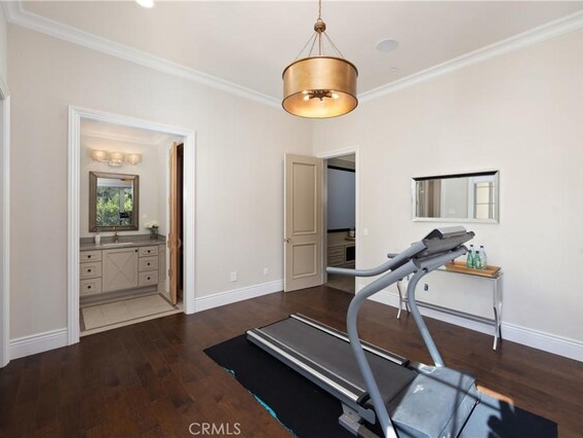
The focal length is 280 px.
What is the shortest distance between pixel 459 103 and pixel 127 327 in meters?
4.72

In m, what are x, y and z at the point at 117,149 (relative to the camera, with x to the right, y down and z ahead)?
(-3.10, -1.24, 5.08)

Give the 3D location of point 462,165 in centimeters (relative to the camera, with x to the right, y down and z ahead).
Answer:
(204, -64, 330)

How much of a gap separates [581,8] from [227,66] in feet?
11.5

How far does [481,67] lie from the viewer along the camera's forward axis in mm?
3122

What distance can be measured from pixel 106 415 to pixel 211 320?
1626 mm

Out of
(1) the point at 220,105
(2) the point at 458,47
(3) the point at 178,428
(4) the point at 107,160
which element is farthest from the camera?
(4) the point at 107,160

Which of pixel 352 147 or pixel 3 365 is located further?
pixel 352 147

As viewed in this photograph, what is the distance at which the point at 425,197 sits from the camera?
142 inches

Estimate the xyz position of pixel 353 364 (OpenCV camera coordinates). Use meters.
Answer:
(0.52, 1.20, 2.31)

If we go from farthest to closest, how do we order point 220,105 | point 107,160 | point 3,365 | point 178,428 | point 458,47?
point 107,160, point 220,105, point 458,47, point 3,365, point 178,428

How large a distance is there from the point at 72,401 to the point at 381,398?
2.15m

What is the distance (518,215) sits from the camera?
2.88 meters

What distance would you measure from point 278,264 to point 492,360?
3.03m

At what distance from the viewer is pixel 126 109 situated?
127 inches

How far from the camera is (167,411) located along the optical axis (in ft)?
6.36

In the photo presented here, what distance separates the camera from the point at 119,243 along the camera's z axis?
4.83 metres

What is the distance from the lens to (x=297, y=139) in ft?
16.1

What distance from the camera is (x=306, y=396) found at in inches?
81.9

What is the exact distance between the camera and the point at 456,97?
3.34m

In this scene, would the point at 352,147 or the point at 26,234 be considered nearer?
the point at 26,234

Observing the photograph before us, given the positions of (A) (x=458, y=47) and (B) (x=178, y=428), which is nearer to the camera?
(B) (x=178, y=428)

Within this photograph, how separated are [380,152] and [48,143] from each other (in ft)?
12.8
